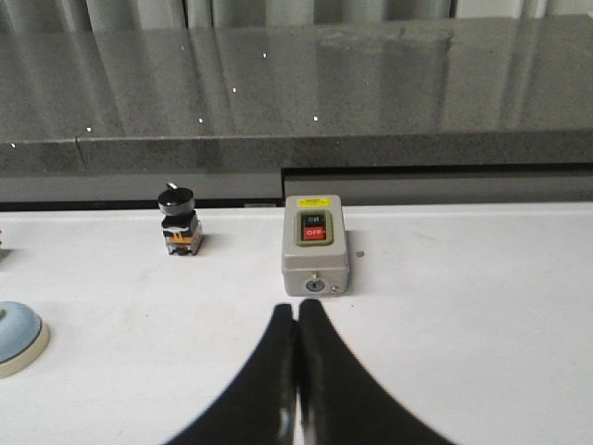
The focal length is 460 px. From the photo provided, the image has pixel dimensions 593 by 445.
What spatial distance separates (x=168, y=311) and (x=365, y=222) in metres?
0.23

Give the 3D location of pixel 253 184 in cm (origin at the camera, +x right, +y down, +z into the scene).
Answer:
(-4.8, -3.3, 54.1)

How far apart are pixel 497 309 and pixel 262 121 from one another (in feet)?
1.02

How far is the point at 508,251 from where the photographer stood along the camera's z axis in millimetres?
462

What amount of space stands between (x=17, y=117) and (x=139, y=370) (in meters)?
0.39

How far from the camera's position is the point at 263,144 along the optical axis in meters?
0.49

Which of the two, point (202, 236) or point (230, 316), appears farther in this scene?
point (202, 236)

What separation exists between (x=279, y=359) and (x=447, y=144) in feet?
1.46

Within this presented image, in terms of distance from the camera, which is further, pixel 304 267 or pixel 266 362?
pixel 304 267

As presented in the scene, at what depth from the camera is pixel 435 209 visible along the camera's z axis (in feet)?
1.75

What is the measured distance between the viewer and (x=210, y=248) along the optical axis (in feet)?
1.59

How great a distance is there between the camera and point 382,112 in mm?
539

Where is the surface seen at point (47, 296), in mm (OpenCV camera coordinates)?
(-232, 80, 435)

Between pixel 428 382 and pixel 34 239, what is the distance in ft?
1.43

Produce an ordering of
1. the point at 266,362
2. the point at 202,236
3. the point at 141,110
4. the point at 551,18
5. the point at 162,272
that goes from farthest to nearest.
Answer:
1. the point at 551,18
2. the point at 141,110
3. the point at 202,236
4. the point at 162,272
5. the point at 266,362

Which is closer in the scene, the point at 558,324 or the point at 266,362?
the point at 266,362

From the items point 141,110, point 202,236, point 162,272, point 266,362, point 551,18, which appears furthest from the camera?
point 551,18

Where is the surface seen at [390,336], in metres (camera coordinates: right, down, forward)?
(0.080, 0.103, 0.377)

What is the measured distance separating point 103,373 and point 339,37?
0.75 m

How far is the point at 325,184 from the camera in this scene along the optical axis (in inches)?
21.19

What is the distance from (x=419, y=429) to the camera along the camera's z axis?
0.06 m

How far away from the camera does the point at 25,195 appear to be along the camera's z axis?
558mm

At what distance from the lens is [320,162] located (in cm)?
50.3
